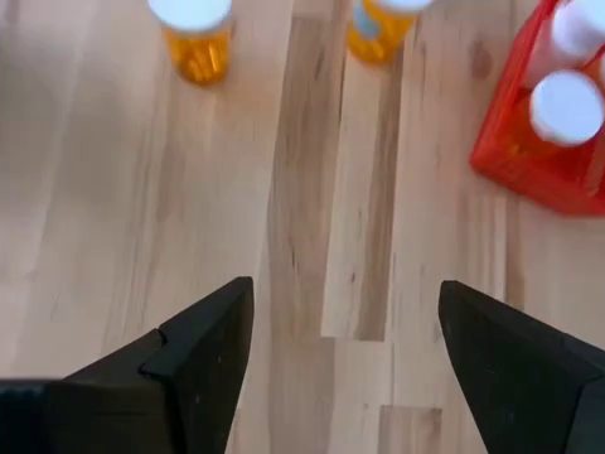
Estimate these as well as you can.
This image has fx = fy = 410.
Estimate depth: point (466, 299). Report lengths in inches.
around 3.6 in

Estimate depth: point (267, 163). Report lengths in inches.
around 11.0 in

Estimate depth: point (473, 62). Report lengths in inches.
around 12.5 in

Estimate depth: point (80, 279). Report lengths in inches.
around 9.8 in

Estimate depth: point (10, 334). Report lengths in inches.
around 9.4 in

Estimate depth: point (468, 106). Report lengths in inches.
around 12.2 in

